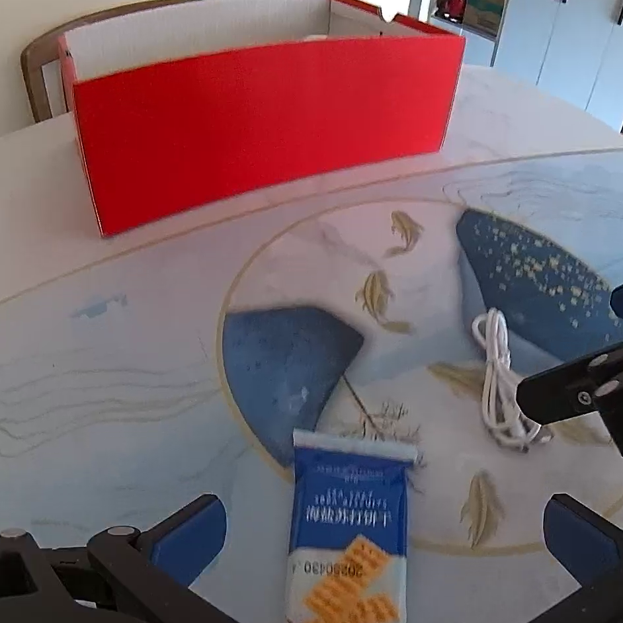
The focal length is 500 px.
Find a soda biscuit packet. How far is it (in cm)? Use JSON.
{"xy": [348, 511], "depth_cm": 17.3}
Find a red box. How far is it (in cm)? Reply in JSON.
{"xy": [212, 99], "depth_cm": 24.4}
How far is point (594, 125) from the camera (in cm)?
52.3
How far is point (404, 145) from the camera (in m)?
0.364
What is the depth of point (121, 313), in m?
0.237
